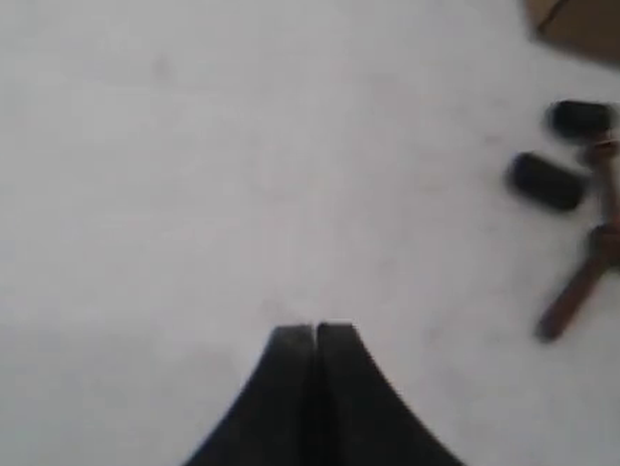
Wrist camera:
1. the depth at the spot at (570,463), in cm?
It's 30 cm away.
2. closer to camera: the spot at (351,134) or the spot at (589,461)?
The spot at (589,461) is closest.
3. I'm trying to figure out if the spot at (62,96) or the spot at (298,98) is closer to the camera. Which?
The spot at (62,96) is the nearer one.
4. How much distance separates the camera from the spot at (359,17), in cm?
Roughly 41 cm.
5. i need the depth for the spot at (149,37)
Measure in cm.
Somewhere near 32 cm.
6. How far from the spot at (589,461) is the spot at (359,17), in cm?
Straight line: 27 cm.
